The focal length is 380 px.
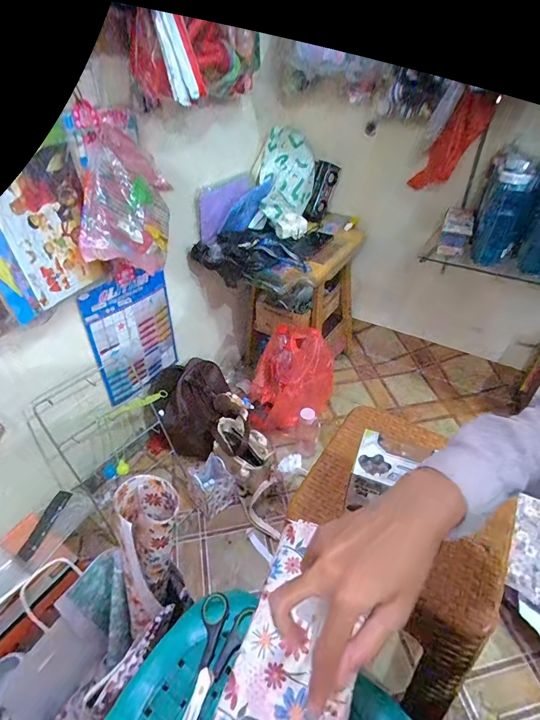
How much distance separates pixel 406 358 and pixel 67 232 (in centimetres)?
122.8

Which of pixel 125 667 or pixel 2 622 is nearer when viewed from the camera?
pixel 125 667

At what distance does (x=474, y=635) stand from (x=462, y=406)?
105.4 cm

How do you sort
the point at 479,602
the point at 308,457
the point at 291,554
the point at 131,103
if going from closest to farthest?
the point at 291,554 < the point at 479,602 < the point at 131,103 < the point at 308,457

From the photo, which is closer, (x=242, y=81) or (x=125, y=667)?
(x=125, y=667)

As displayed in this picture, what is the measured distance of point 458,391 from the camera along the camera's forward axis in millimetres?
1424

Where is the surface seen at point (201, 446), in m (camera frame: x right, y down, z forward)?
(-0.213, 0.270, 1.170)

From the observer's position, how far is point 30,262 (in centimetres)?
65.6

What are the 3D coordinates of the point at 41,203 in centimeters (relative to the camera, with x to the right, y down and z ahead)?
(-39.4, -27.0, 65.0)

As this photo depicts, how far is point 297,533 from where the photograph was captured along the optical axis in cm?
39.1

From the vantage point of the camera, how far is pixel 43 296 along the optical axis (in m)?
0.690

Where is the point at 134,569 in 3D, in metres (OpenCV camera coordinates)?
(-0.188, 0.291, 0.522)

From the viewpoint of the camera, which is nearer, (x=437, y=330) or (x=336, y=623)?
(x=336, y=623)

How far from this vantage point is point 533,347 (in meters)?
1.200

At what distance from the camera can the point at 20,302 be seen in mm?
659

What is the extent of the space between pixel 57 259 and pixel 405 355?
1229 millimetres

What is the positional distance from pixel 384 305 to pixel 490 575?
1.038 meters

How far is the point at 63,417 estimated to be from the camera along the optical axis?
926 millimetres

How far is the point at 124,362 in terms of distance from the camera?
3.263 ft

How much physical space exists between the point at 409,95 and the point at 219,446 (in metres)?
0.930

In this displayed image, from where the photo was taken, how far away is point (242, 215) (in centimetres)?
108.8

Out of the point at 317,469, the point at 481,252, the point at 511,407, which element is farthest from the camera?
the point at 511,407

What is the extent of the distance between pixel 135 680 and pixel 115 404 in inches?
27.89
